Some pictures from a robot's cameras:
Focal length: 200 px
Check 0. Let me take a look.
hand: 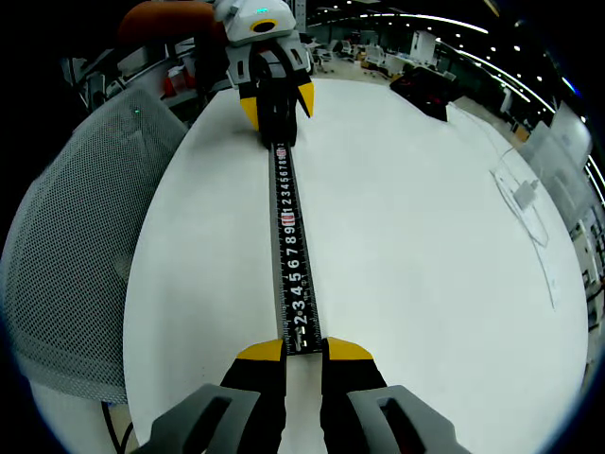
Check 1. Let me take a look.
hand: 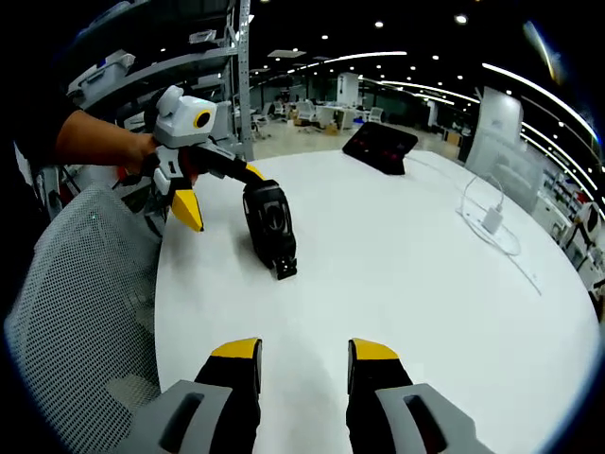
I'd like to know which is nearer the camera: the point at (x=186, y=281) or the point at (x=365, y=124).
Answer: The point at (x=186, y=281) is the nearer one.
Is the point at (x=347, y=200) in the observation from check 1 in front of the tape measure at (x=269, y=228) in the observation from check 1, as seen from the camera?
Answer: no
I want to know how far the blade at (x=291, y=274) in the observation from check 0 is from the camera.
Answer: Its depth is about 143 millimeters.
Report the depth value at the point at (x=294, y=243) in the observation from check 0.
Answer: It's about 158 millimeters away.
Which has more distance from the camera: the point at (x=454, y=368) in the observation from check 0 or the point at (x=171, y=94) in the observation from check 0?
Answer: Looks like the point at (x=171, y=94) in the observation from check 0.
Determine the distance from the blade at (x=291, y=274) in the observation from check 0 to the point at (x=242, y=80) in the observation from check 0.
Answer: I get 250 millimeters.
